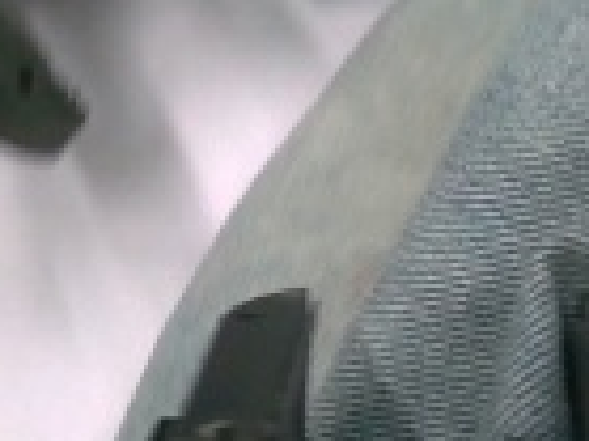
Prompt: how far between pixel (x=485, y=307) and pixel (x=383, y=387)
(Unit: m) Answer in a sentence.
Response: The straight-line distance between pixel (x=485, y=307) and pixel (x=383, y=387) is 0.015 metres.

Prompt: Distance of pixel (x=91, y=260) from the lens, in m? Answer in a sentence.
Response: In this image, the depth of pixel (x=91, y=260) is roughly 0.208 metres.

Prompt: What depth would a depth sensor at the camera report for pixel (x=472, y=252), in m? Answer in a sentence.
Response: The estimated depth of pixel (x=472, y=252) from the camera is 0.108 metres.

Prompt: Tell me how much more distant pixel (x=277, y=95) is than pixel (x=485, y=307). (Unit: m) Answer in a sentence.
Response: The distance from the camera to pixel (x=277, y=95) exceeds that to pixel (x=485, y=307) by 0.130 metres.

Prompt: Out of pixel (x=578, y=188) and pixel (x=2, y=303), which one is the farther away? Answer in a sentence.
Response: Between pixel (x=578, y=188) and pixel (x=2, y=303), the more distant from the lens is pixel (x=2, y=303).

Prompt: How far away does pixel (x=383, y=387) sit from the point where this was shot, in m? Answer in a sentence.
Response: Along the camera's viewing axis, pixel (x=383, y=387) is 0.106 metres out.

